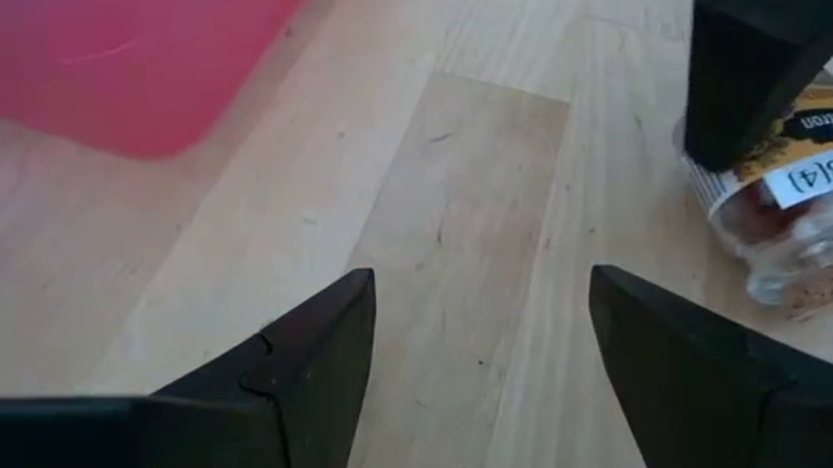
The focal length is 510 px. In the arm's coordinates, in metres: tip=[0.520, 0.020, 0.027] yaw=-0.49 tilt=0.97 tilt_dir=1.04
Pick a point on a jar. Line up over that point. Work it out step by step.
Jar: at (813, 218)
Where the gripper would land: (466, 325)
Gap right in the picture ~ 0.074 m
Gap up in the picture ~ 0.014 m
Picture right, in the arm's axes = (cos(yaw), sin(yaw)) = (cos(-0.49), sin(-0.49)) = (0.882, -0.471)
Picture up, in the arm's axes = (-sin(yaw), cos(yaw)) = (0.471, 0.882)
Move = gap right * picture right + gap up * picture up = 0.074 * (0.882, -0.471) + 0.014 * (0.471, 0.882) = (0.072, -0.023) m
Target = tip + move = (0.520, 0.020) + (0.072, -0.023) = (0.592, -0.003) m
Distance to move = sqrt(0.072**2 + (-0.023)**2) = 0.076 m
Lined up already (within 0.02 m)? 0.076 >= 0.02, so no
